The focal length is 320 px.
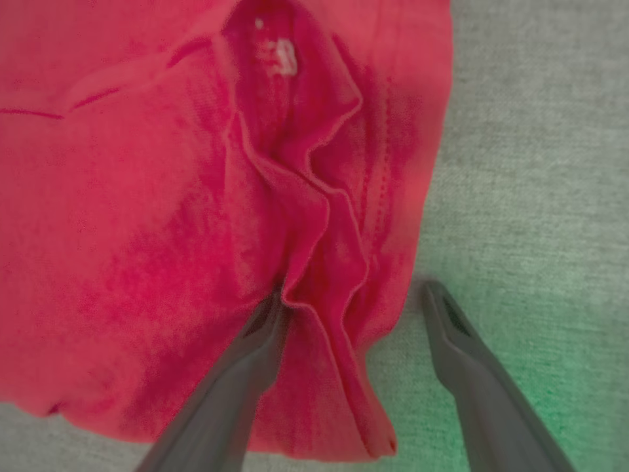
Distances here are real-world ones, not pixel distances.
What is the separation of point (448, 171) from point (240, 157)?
0.060 m

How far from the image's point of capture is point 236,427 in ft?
0.221

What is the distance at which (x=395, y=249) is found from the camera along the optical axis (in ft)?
0.293

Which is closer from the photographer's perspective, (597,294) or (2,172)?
(597,294)

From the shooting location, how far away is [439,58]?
8.4 cm

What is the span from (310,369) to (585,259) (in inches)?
3.23

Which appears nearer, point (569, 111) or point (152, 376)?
point (569, 111)

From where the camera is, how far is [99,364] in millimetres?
117

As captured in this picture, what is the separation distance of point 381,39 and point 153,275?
0.325 ft

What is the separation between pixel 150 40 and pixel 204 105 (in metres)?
0.030

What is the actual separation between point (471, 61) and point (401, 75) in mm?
21

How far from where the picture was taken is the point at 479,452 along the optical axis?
0.061 metres

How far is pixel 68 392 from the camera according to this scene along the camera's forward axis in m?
0.119

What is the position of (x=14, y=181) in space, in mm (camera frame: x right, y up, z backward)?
(-108, 20, -123)

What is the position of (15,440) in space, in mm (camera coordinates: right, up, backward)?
(-129, -88, -145)

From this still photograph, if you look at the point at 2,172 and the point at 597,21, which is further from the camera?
the point at 2,172

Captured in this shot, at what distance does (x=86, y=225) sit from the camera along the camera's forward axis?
116 millimetres

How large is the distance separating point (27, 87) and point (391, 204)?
0.439ft

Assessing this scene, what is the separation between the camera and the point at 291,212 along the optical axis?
95mm

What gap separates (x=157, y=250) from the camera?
109mm

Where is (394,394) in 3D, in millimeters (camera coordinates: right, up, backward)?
(24, -47, -94)
